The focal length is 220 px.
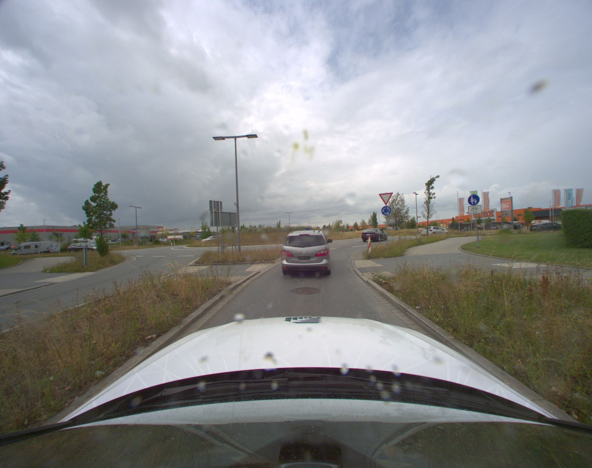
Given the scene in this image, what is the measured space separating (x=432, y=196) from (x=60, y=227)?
366 feet

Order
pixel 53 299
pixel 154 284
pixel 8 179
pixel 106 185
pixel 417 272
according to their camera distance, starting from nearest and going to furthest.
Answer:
1. pixel 154 284
2. pixel 417 272
3. pixel 53 299
4. pixel 8 179
5. pixel 106 185

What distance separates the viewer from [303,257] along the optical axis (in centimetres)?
735

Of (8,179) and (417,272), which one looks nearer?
(417,272)

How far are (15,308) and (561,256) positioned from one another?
641 inches

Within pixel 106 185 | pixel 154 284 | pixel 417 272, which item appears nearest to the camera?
pixel 154 284

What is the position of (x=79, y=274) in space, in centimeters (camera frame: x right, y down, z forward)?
(-1046, 197, 1051)

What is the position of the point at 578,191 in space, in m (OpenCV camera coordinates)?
(67.97, -9.97, 54.07)

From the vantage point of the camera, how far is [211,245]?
26.7m

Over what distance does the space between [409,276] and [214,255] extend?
10.7 metres

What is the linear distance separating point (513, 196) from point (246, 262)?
192ft

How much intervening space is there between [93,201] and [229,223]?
12.4 m

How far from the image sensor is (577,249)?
9.10 meters

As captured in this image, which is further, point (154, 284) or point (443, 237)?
point (443, 237)

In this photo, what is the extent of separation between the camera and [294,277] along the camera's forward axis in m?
7.49

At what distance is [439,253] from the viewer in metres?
11.2

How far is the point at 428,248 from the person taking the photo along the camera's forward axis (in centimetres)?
1357

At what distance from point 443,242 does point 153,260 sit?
2131 cm

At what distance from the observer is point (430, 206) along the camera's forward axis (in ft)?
70.6

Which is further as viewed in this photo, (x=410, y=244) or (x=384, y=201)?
(x=410, y=244)

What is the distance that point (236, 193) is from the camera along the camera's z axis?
1268 centimetres

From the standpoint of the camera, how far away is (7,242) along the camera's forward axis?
73.3m

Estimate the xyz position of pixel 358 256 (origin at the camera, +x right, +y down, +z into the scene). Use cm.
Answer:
(330, 131, 1263)
